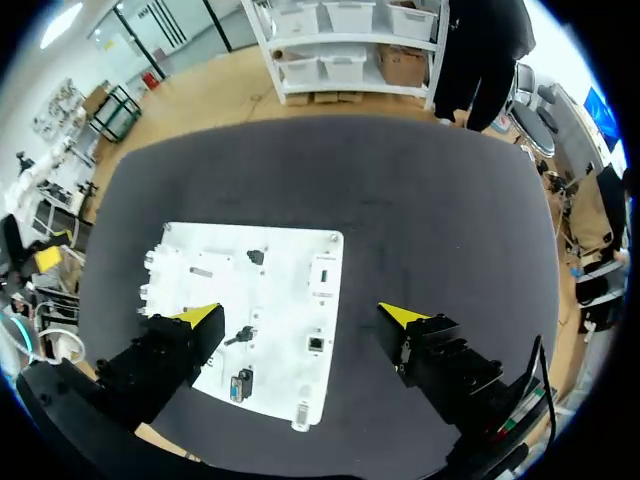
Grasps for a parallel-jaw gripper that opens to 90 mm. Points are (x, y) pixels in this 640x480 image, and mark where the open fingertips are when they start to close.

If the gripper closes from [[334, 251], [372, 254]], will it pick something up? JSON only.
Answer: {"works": false, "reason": "finger_hits_object"}

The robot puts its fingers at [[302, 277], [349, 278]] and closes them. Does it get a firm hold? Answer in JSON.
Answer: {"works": true}

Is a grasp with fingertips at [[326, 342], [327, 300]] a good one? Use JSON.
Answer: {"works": false, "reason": "finger_hits_object"}

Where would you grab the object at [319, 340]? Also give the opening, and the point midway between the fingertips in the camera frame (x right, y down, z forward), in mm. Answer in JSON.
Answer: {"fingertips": [[301, 341], [335, 342]], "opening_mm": 39, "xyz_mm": [11, 123, 218]}

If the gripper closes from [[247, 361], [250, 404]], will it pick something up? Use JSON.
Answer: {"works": true}

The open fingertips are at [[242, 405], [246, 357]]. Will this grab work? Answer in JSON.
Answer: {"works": true}

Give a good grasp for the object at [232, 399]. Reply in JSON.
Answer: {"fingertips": [[224, 378], [269, 389]]}

